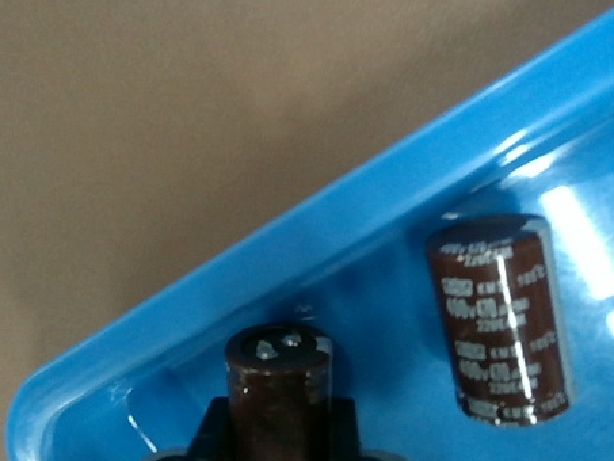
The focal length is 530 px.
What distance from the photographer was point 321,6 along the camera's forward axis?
5.36 inches

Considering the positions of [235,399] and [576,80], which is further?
[235,399]

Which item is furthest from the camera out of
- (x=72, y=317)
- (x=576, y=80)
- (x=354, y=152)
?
(x=72, y=317)

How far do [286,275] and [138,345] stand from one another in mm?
43

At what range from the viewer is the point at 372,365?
0.156 meters

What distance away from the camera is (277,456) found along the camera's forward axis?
5.21 inches

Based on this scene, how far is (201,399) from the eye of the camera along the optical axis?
16.8 cm

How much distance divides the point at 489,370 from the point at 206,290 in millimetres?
70

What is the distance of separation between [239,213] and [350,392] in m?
0.064

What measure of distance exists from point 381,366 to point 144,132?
9.8 cm

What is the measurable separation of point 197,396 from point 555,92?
0.437 feet

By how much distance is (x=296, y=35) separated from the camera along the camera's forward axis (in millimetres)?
139

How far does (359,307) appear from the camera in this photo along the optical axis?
0.496ft

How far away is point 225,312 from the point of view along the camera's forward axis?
0.125m

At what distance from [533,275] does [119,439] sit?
0.431 ft

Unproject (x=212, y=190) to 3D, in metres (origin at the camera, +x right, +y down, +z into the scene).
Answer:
(-0.028, -0.012, 0.154)

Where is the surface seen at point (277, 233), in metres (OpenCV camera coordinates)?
(-0.007, 0.001, 0.118)

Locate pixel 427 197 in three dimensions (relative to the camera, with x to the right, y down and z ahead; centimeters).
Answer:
(2.6, -0.7, 11.2)

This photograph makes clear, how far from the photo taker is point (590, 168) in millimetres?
132

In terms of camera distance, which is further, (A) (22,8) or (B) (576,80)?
(A) (22,8)

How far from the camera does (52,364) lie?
5.42 inches

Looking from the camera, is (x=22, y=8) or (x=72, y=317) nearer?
(x=22, y=8)

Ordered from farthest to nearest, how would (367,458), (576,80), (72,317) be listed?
(72,317), (367,458), (576,80)
